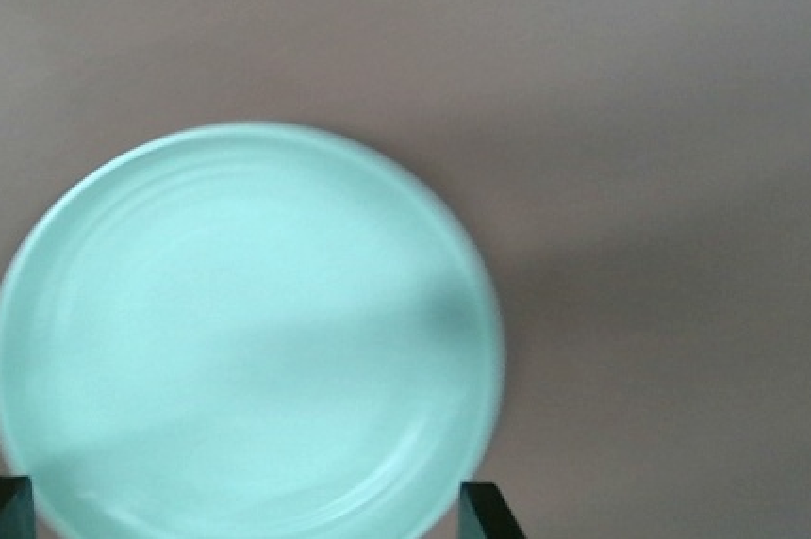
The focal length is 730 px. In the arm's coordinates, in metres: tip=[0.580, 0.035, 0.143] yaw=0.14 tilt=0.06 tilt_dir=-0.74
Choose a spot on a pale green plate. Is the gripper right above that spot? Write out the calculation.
Pale green plate: at (244, 347)
Where the gripper would land: (259, 323)
Error right in the picture ~ -0.006 m
Error up in the picture ~ -0.010 m
Picture right, in the arm's axes = (cos(yaw), sin(yaw)) = (cos(0.14), sin(0.14)) = (0.990, 0.140)
Picture up, in the arm's axes = (-sin(yaw), cos(yaw)) = (-0.140, 0.990)
Move = error right * picture right + error up * picture up = -0.006 * (0.990, 0.140) + (-0.010) * (-0.140, 0.990) = (-0.005, -0.011) m
Goal = tip + move = (0.580, 0.035) + (-0.005, -0.011) = (0.575, 0.024) m
Length of the move = sqrt((-0.005)**2 + (-0.011)**2) = 0.012 m
Lined up (within 0.02 m)? 0.012 < 0.02, so yes
